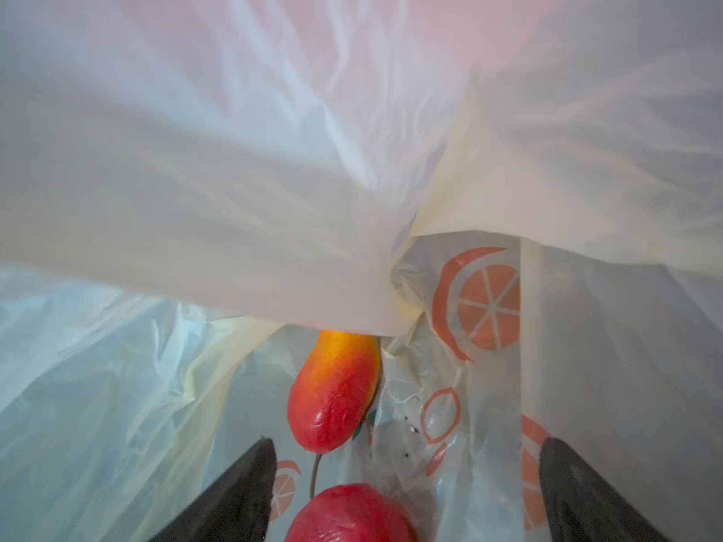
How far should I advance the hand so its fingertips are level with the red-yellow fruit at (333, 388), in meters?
0.078m
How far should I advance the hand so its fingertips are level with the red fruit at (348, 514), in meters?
0.023m
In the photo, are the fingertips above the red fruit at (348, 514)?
yes
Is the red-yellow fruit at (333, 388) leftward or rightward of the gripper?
left
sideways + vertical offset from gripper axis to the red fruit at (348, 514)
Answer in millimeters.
left by 29mm, down by 77mm
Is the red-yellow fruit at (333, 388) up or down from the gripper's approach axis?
down
